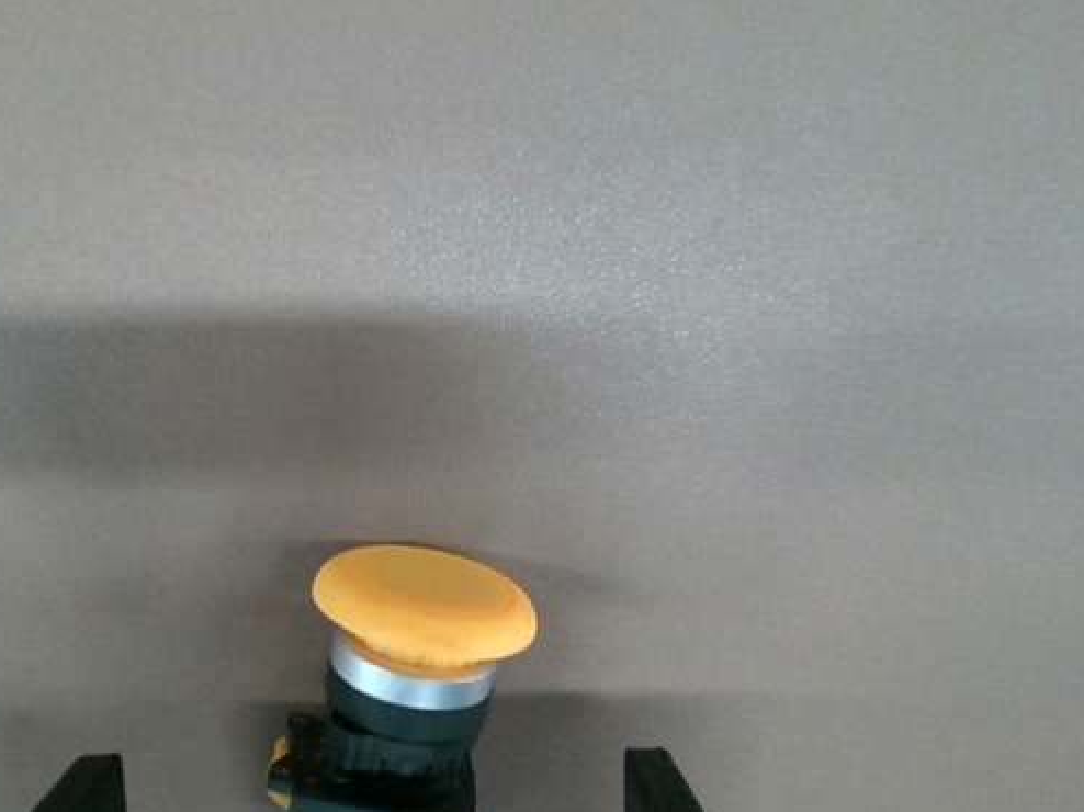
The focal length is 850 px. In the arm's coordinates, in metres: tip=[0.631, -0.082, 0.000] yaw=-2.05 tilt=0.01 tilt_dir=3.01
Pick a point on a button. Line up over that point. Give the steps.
Button: at (402, 753)
Spot straight below the gripper: (374, 766)
Gap right in the image ≈ 0.006 m
Gap up in the image ≈ 0.011 m
Image right, in the arm's axes = (cos(yaw), sin(yaw)) = (cos(-2.05), sin(-2.05)) = (-0.461, -0.887)
Image up, in the arm's axes = (-sin(yaw), cos(yaw)) = (0.887, -0.461)
Move = gap right × image right + gap up × image up = 0.006 × (-0.461, -0.887) + 0.011 × (0.887, -0.461) = (0.007, -0.010) m
Target = tip + move = (0.631, -0.082) + (0.007, -0.010) = (0.638, -0.092) m
Distance to move = √(0.007² + (-0.010)²) = 0.012 m
Lined up to begin with (within 0.02 m)? 0.012 < 0.02, so yes
